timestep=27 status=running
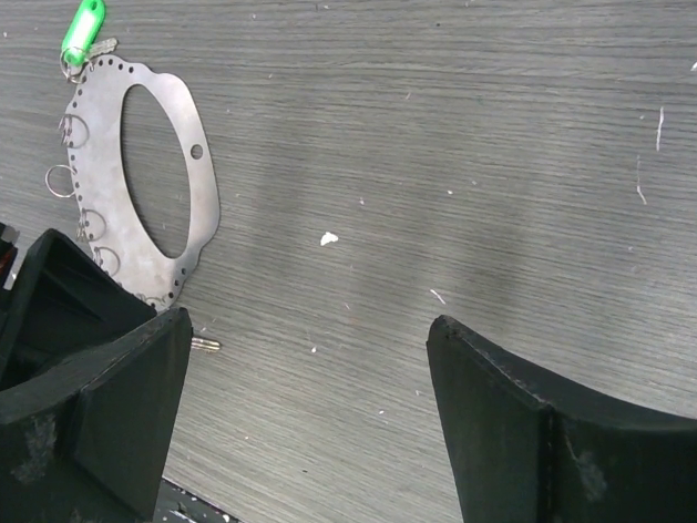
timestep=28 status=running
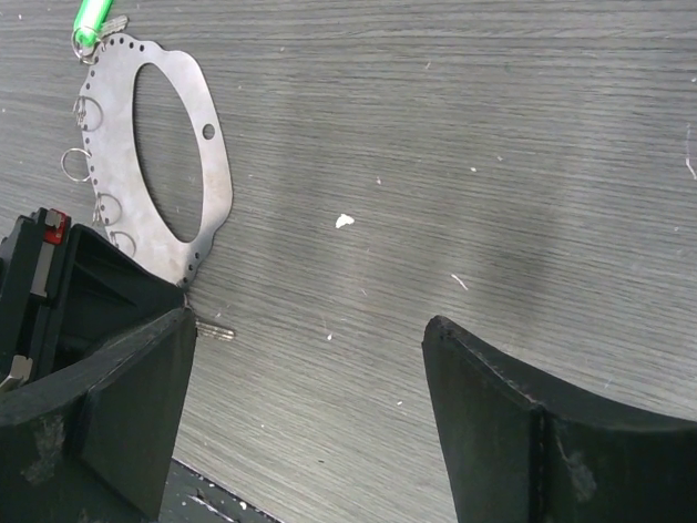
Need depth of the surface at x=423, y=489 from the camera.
24.6 cm, roughly.

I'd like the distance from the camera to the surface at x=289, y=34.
24.6 cm or so.

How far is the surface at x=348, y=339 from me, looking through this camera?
25.4 cm.

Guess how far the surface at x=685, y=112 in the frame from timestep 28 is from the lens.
The depth is 18.1 cm.

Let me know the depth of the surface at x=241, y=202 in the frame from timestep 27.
Around 27.8 cm.

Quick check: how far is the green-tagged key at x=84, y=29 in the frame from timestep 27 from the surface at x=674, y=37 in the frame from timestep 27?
About 32.8 cm.

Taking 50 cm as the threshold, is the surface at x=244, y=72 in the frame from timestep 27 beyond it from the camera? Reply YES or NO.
NO

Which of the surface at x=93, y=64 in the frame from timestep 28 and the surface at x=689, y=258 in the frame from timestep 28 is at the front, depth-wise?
The surface at x=689, y=258 in the frame from timestep 28 sits closer.

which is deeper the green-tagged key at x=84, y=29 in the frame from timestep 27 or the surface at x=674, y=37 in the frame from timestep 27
The green-tagged key at x=84, y=29 in the frame from timestep 27 is the farther one.

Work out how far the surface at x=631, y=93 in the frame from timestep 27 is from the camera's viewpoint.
Approximately 20.3 cm.

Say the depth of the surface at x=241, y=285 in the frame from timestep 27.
28.4 cm.

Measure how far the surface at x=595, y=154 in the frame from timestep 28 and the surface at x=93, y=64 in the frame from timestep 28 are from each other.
That's roughly 30.9 cm.

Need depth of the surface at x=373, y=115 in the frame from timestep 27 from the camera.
Somewhere near 24.4 cm.

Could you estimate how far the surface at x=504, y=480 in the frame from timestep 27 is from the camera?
Close to 9.3 cm.

